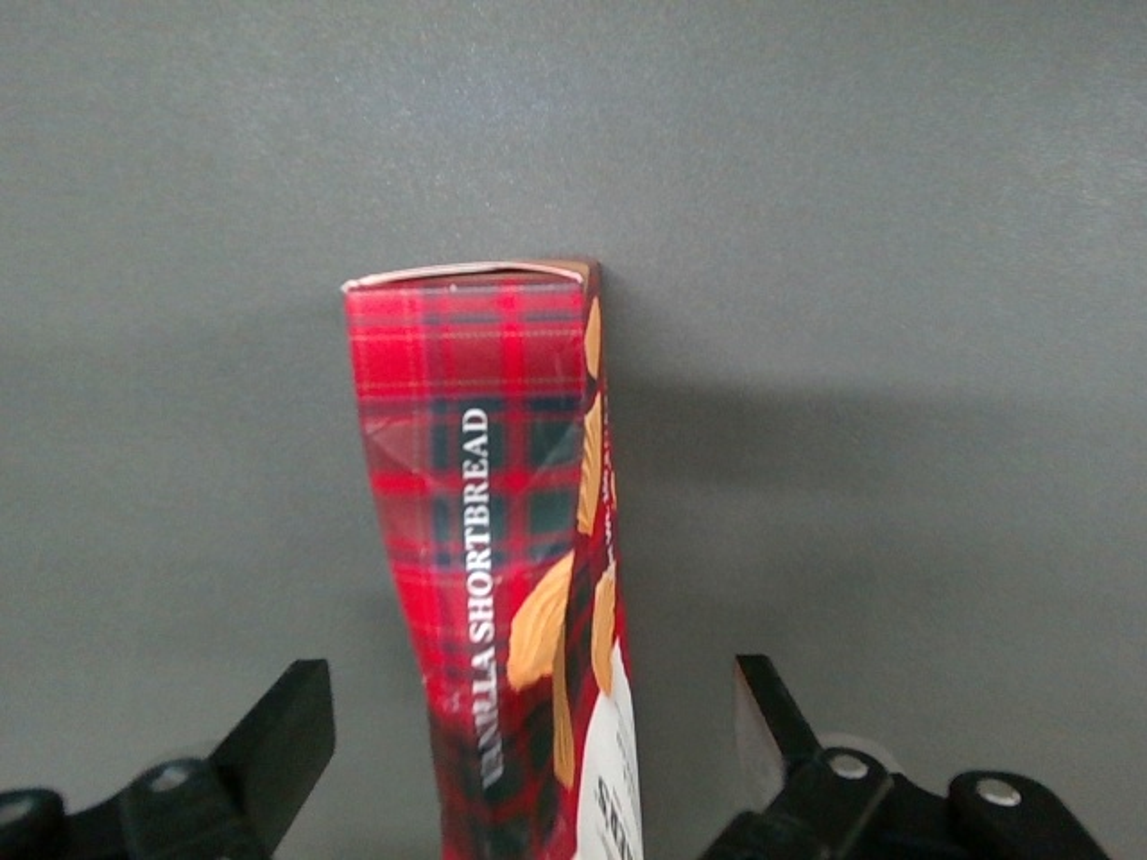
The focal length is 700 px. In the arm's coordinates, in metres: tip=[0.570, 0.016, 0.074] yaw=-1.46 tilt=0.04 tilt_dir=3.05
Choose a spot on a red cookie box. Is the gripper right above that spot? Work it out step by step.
Red cookie box: at (486, 536)
Where the gripper would land: (526, 661)
Gap right in the picture: about -0.002 m
Gap up in the picture: about 0.048 m
Picture right, in the arm's axes = (cos(yaw), sin(yaw)) = (cos(-1.46), sin(-1.46)) = (0.111, -0.994)
Picture up, in the arm's axes = (-sin(yaw), cos(yaw)) = (0.994, 0.111)
Move = gap right * picture right + gap up * picture up = -0.002 * (0.111, -0.994) + 0.048 * (0.994, 0.111) = (0.047, 0.007) m
New position = tip + move = (0.570, 0.016) + (0.047, 0.007) = (0.617, 0.023) m
Distance to move = sqrt(0.047^2 + 0.007^2) = 0.048 m
Lined up (within 0.02 m)? 0.048 >= 0.02, so no
